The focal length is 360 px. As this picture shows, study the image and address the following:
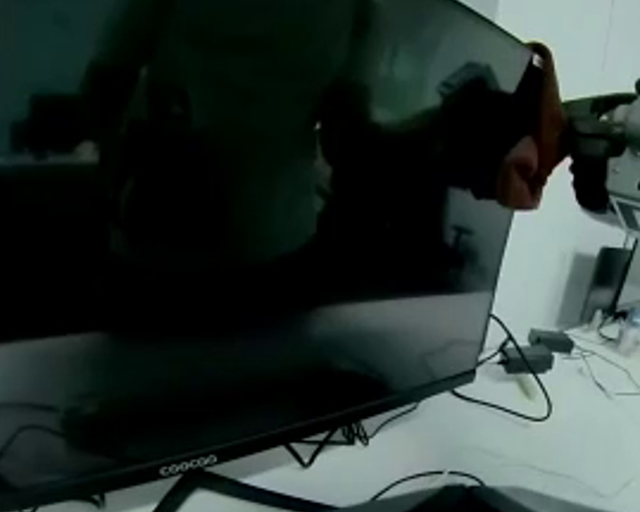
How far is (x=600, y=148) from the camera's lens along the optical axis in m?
0.251

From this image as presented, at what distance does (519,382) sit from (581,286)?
70.4 centimetres

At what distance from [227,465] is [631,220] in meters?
0.482

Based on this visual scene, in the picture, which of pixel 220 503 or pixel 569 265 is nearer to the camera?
pixel 220 503

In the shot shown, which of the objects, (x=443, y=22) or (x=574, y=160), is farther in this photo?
(x=574, y=160)

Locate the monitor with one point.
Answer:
(110, 160)

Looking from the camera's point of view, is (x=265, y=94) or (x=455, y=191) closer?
(x=265, y=94)

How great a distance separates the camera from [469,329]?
354 millimetres

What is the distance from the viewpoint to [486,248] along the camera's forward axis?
329 mm

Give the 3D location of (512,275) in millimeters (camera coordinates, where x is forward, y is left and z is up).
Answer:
(763, -446, -36)

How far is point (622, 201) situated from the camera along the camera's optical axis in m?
0.207

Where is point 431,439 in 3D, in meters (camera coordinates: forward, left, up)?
(0.420, -0.134, -0.242)

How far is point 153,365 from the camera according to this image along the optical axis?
0.766ft

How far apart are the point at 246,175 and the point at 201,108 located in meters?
0.045

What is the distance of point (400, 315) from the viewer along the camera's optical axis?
30.7 cm

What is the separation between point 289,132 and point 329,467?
13.95 inches

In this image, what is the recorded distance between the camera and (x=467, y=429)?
43.2 cm

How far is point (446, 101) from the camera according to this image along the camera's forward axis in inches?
10.40
